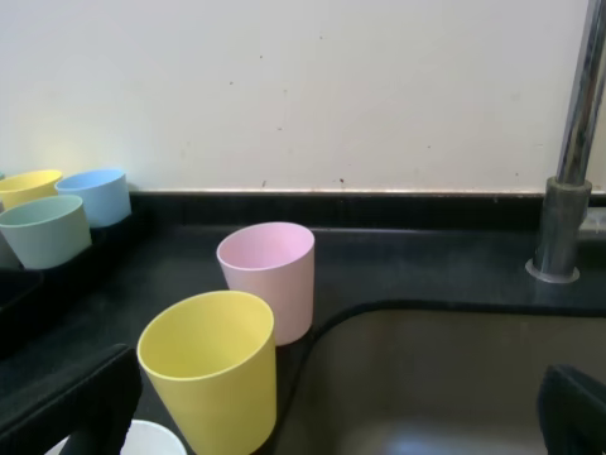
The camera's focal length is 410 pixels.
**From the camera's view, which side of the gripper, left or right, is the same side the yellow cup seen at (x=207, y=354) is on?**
Left.

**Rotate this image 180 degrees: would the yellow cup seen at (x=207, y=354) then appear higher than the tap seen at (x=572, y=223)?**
Yes.

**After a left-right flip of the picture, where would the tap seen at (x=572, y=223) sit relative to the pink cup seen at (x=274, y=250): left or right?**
Left.

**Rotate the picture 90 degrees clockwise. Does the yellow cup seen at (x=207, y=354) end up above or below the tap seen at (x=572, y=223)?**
Above.

